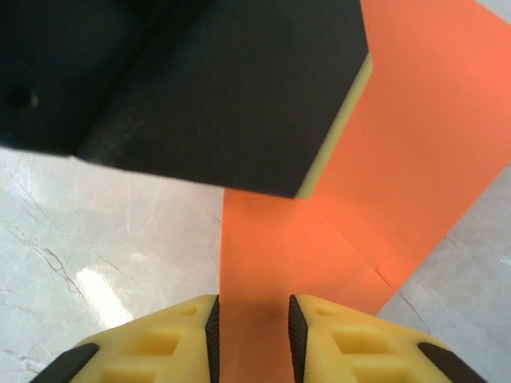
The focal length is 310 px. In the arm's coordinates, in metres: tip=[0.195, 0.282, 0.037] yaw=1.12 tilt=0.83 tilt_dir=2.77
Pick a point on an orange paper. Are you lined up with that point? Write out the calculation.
Orange paper: at (425, 143)
Spot straight below the gripper: (263, 311)
Offset right in the image ≈ 0.069 m
Offset up in the image ≈ 0.064 m
Image right, in the arm's axes = (cos(yaw), sin(yaw)) = (cos(1.12), sin(1.12)) = (0.436, 0.900)
Image up, in the arm's axes = (-sin(yaw), cos(yaw)) = (-0.900, 0.436)
Move = offset right × image right + offset up × image up = 0.069 × (0.436, 0.900) + 0.064 × (-0.900, 0.436) = (-0.028, 0.090) m
Target = tip + move = (0.195, 0.282) + (-0.028, 0.090) = (0.167, 0.372) m
Length of the move = √((-0.028)² + 0.090²) = 0.094 m
Lined up (within 0.02 m)? 0.094 ≥ 0.02, so no
